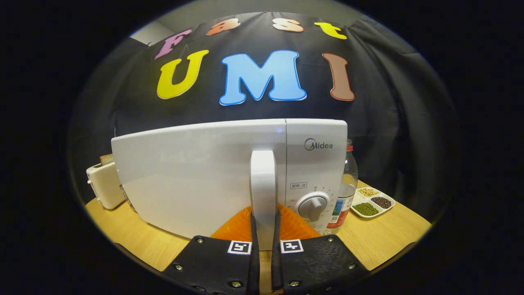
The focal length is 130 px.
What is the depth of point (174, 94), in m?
0.46
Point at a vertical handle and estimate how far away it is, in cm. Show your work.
Position in the image: (263, 175)
Edges: (251, 200), (277, 199)
Size in pixels = sqrt((277 - 251)**2 + (200 - 199)**2) = 26 px
True size ~ 2.2 cm
Distance = focal length * true size / size in pixels = 130 * 2.2 / 26 = 11.0 cm
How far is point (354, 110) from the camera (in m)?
0.49
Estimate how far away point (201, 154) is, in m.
0.13
